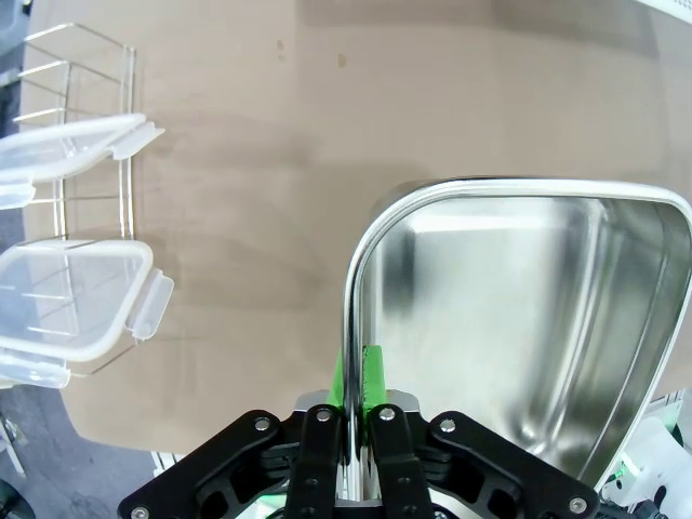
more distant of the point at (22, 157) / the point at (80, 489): the point at (80, 489)
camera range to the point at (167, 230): 35 cm
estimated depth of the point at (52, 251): 31 cm
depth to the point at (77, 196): 34 cm
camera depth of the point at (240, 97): 33 cm
